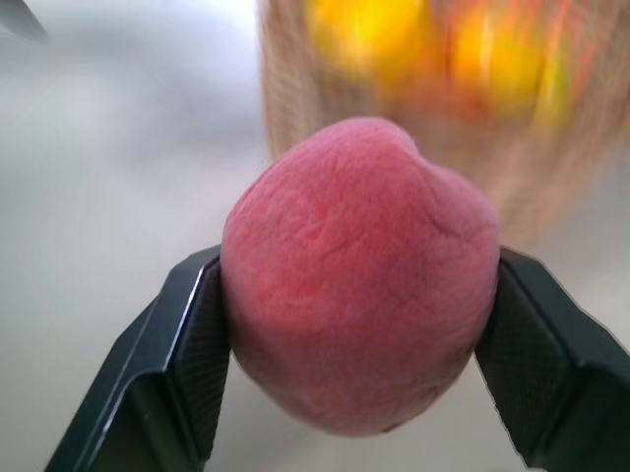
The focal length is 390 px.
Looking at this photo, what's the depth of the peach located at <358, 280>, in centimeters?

~6.6 cm

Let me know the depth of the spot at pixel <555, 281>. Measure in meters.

~0.070 m

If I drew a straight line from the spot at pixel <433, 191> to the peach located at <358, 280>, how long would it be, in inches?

~0.8 in

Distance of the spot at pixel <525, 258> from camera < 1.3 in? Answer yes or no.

no

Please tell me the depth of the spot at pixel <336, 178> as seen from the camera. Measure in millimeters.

~70 mm

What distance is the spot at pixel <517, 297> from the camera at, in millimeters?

~68 mm

